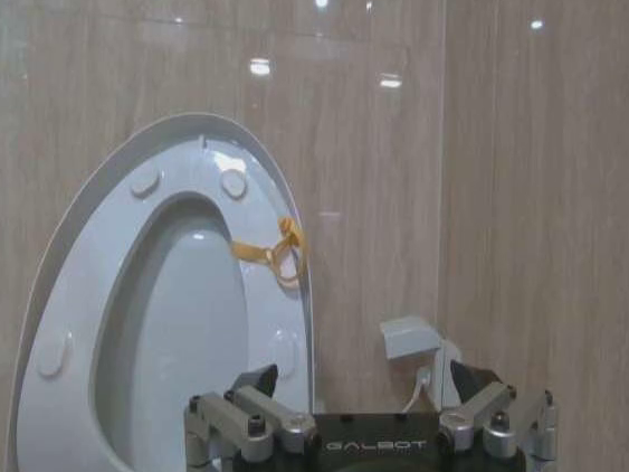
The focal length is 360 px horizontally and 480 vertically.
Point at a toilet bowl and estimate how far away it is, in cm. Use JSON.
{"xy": [149, 317], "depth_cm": 54.2}
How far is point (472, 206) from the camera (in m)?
0.674
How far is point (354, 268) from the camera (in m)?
0.844
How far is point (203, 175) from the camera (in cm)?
54.9
